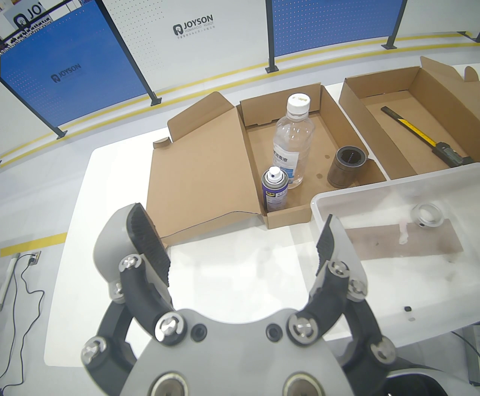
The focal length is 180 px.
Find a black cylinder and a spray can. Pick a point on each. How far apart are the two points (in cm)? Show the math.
Black cylinder: pixel (347, 165), depth ≈ 30.9 cm
Spray can: pixel (275, 187), depth ≈ 28.8 cm
Difference across the image ≈ 13.8 cm
Depth difference = 30.9 - 28.8 = 2.1 cm
Total distance = √(difference across the image² + depth difference²) = √(13.8² + 2.1²) = 14.0 cm
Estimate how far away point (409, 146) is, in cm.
37.9
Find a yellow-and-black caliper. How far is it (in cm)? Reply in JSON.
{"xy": [420, 135], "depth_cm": 37.8}
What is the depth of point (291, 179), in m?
0.347
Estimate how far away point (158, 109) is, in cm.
218.6
